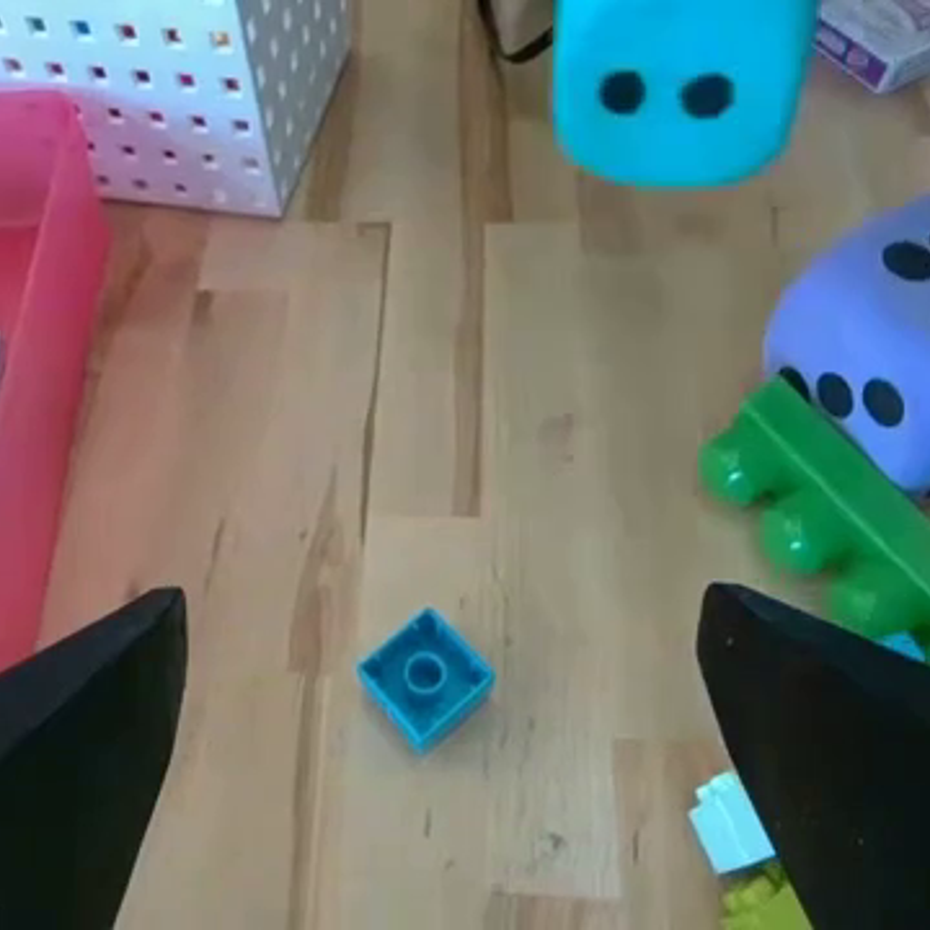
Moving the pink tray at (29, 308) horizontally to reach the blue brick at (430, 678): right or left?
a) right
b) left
a
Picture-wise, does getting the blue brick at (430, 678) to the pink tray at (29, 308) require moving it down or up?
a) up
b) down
a
